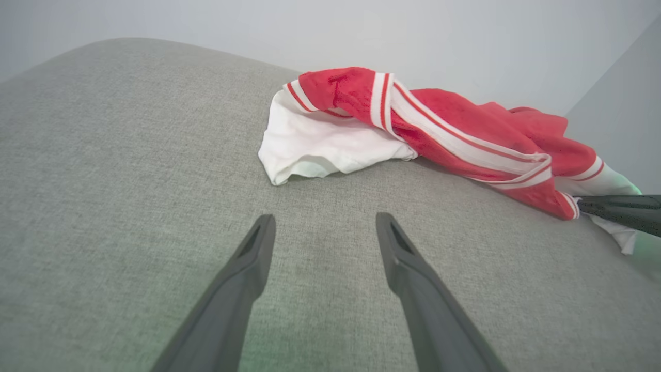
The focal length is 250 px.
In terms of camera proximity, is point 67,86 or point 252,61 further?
point 252,61

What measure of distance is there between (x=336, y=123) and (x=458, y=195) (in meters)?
0.13

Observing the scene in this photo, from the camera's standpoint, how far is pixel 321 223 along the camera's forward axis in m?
0.17

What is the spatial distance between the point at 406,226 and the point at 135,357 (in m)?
0.17

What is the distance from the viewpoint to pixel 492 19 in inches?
18.05

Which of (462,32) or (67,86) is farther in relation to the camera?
(462,32)

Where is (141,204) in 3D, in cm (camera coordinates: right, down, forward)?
(-11.3, 1.6, 15.1)

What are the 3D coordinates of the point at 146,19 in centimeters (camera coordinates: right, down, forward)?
(-33.6, -29.1, 45.4)

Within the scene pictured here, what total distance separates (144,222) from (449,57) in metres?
0.57

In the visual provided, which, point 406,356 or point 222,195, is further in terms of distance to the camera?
point 222,195

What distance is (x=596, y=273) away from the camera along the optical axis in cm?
20.1

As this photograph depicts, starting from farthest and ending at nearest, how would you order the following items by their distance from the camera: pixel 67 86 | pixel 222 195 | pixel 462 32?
pixel 462 32 > pixel 67 86 > pixel 222 195

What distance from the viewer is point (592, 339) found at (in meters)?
0.16

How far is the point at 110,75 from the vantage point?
0.24m

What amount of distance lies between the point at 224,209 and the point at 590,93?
2.593 feet

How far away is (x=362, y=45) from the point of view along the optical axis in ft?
1.61

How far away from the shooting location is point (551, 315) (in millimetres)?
166

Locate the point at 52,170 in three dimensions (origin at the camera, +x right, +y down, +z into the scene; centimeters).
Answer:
(-17.7, -0.4, 15.4)

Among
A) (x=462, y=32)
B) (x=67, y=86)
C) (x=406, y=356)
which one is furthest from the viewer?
(x=462, y=32)

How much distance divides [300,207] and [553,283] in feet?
0.65

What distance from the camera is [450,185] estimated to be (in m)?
0.23

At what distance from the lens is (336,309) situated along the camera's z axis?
0.452 ft

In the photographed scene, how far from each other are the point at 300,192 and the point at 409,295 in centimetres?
12.3
